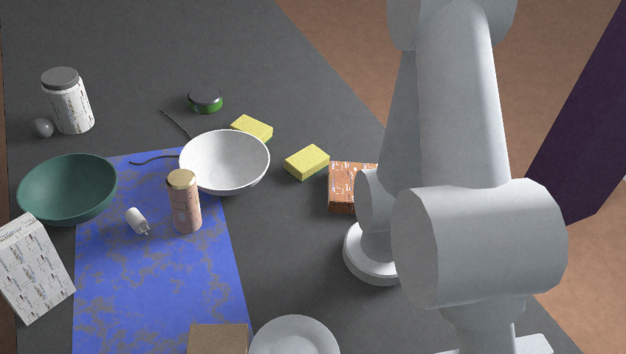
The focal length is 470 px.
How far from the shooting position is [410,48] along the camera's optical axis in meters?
0.567

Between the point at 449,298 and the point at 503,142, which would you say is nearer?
the point at 449,298

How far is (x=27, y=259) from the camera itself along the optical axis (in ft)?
2.310

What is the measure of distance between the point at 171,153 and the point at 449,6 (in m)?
0.748

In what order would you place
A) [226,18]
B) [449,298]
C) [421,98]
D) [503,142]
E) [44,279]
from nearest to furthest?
[449,298]
[503,142]
[421,98]
[44,279]
[226,18]

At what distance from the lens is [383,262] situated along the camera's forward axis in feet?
2.858

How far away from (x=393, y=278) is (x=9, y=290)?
618mm

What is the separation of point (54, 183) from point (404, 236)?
80.4 cm

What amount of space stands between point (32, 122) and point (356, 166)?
2.392 ft

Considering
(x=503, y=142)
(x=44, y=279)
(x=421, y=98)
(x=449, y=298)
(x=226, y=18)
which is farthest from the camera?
(x=226, y=18)

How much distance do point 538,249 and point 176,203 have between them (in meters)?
0.637

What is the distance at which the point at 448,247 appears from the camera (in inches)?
14.79

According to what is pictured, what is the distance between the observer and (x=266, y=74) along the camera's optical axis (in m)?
1.341

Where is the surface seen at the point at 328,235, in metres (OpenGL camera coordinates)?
(0.032, -0.118, -0.951)

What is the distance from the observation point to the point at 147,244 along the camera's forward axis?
35.48 inches

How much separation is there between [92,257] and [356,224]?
0.499 meters

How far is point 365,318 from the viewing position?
0.828 metres

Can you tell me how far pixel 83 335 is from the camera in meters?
0.766

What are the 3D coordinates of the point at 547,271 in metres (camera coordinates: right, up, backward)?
(0.197, -0.079, -0.398)

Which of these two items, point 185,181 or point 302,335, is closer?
point 302,335

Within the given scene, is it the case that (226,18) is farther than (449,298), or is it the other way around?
(226,18)

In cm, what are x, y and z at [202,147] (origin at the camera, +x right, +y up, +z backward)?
(-24.5, 6.6, -105.0)

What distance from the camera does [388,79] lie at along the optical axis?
8.731 feet
